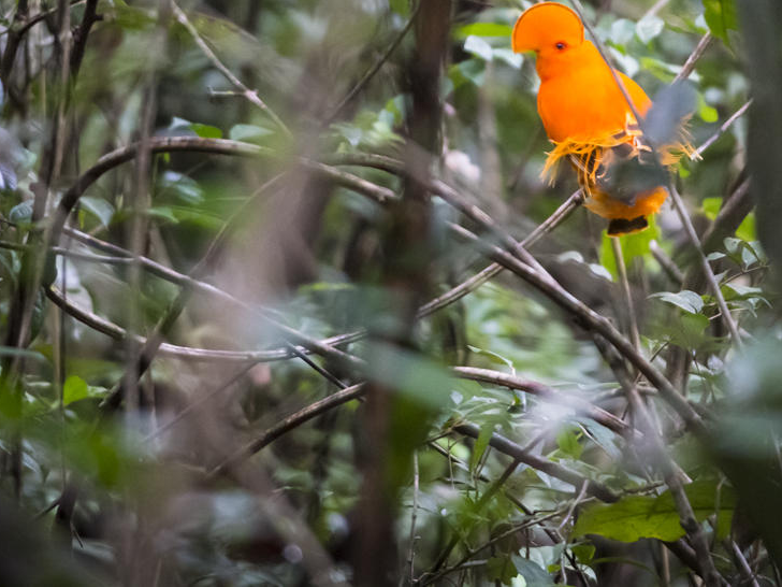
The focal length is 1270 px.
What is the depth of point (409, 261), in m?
0.743
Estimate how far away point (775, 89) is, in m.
0.769
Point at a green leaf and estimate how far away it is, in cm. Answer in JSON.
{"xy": [656, 514], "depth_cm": 115.5}
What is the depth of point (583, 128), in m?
1.424
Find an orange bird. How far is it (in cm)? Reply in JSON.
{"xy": [593, 119], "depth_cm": 142.1}
